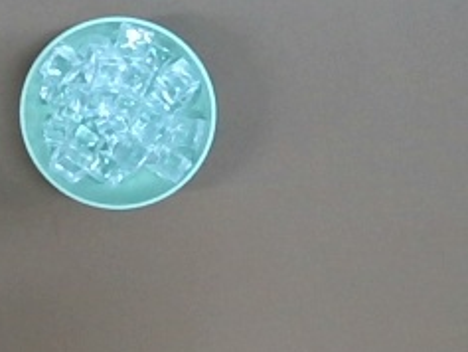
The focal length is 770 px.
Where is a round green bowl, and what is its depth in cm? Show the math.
Pixel: (145, 188)
Endpoints: (20, 112), (216, 112)
Span in the image = 216 − 20 = 196 px
Real span ≈ 13.6 cm
Distance from the camera = focal length × real span ÷ span in the image = 770 × 13.6 ÷ 196 = 53.4 cm
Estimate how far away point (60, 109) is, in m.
0.54
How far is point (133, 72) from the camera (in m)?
0.53
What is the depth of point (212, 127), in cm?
52.2
